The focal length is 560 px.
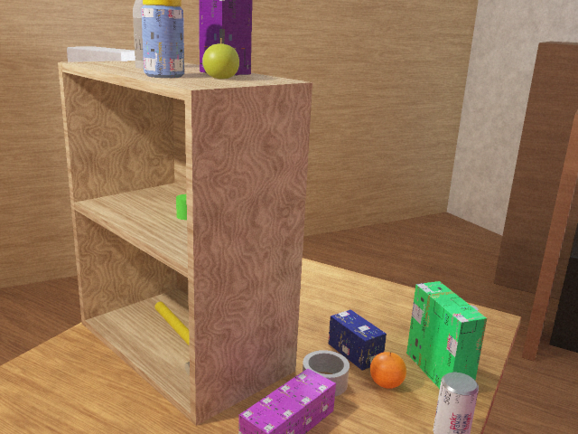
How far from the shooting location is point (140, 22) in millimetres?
1089

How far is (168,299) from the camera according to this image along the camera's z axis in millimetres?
1467

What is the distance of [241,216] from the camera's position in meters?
0.98

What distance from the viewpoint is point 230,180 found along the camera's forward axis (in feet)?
3.09

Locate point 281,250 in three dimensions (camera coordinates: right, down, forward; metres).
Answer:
(-0.015, 0.064, 1.082)

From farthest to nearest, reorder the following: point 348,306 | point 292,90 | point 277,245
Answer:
point 348,306 → point 277,245 → point 292,90

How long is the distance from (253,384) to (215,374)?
0.388ft

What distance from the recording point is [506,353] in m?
1.33

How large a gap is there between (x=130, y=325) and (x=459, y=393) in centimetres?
77.3

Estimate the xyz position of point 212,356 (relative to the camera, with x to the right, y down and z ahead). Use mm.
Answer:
(-141, 258, 1029)

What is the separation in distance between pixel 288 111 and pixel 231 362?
486mm

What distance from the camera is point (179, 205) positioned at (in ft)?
3.83

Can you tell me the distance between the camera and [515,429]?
2.13m

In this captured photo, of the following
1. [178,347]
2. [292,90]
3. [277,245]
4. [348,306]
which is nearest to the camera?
[292,90]

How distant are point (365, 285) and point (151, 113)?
0.78m

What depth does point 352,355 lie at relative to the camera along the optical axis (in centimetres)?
125.8

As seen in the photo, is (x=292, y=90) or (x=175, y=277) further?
(x=175, y=277)

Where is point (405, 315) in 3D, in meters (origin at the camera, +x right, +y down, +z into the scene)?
(0.312, 0.261, 1.483)

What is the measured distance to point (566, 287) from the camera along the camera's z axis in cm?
259.6

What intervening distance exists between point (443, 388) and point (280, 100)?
1.946 ft

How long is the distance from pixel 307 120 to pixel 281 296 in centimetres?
35.3

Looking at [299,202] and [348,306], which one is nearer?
[299,202]

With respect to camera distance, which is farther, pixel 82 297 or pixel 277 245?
pixel 82 297
